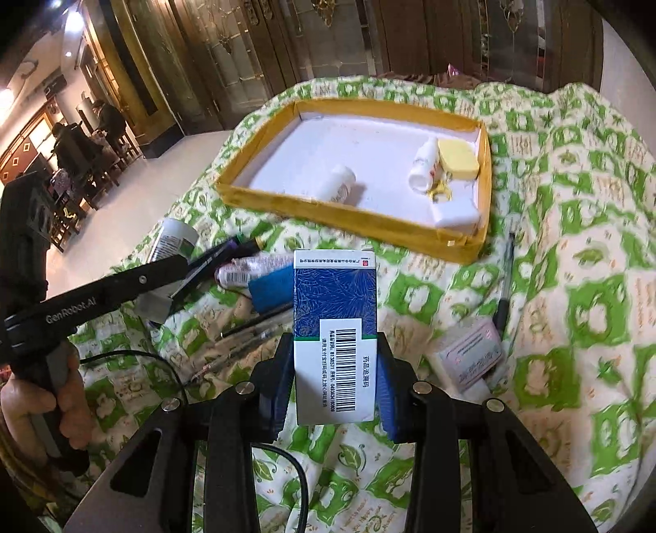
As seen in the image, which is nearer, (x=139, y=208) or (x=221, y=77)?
(x=221, y=77)

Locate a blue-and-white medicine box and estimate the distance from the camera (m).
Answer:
(334,304), 0.103 m

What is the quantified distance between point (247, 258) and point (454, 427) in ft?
0.825

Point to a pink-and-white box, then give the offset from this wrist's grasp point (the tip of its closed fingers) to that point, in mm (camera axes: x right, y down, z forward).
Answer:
(472,357), offset (94, 17, 13)

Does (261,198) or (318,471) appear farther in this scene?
(261,198)

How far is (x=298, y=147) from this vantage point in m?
0.345

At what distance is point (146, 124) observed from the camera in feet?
5.633

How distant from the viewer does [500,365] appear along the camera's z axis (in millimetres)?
155

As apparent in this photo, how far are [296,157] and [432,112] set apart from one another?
8.45 inches

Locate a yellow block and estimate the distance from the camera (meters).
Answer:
(458, 158), 0.255 meters

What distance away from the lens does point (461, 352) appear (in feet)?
0.471

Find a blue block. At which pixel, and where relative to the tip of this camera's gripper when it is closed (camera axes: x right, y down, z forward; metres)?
(271, 289), offset (-0.055, -0.025, 0.100)

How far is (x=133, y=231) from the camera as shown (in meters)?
1.353

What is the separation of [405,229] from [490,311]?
0.106m

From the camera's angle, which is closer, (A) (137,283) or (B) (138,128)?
(A) (137,283)

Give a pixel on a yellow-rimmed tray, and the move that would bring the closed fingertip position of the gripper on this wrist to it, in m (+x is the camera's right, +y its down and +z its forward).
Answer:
(340, 213), offset (0.010, -0.096, 0.102)

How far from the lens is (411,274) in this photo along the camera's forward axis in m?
0.216

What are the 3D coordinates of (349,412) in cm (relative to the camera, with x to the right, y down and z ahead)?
(0.9, 5.9, 9.9)

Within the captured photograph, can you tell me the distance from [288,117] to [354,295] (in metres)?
0.388

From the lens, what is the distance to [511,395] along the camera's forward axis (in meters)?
0.106

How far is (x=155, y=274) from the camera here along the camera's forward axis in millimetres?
138

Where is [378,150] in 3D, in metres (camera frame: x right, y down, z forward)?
(0.066, -0.173, 0.309)
